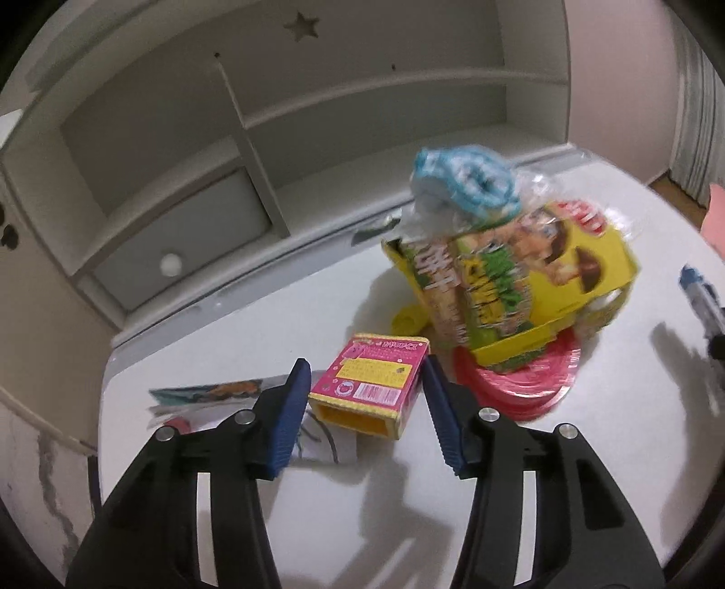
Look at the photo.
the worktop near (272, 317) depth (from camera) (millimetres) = 214
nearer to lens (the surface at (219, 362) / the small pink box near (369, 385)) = small pink box near (369, 385)
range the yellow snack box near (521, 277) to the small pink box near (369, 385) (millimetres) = 86
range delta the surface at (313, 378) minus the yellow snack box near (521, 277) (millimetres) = 47
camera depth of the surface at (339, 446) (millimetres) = 134
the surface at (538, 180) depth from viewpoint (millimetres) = 152
